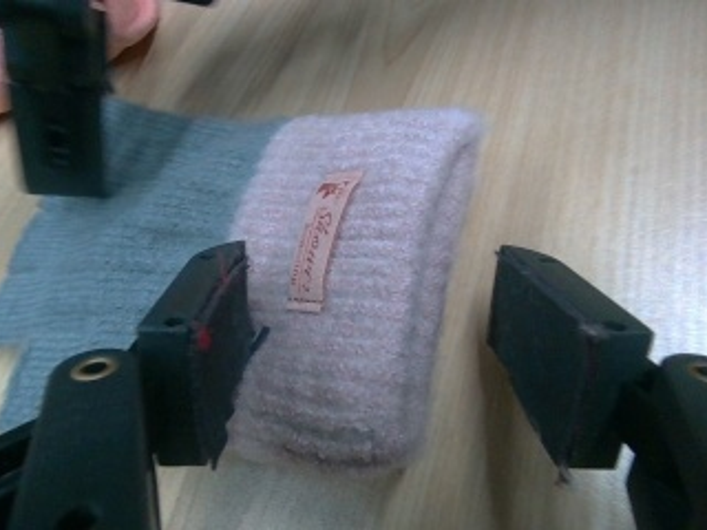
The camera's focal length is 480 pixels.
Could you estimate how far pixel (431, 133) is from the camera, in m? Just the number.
0.109

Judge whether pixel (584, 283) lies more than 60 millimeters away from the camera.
yes

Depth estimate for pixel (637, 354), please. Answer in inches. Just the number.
2.7

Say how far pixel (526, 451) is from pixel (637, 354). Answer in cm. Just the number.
4.2

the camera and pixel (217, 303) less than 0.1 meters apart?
yes

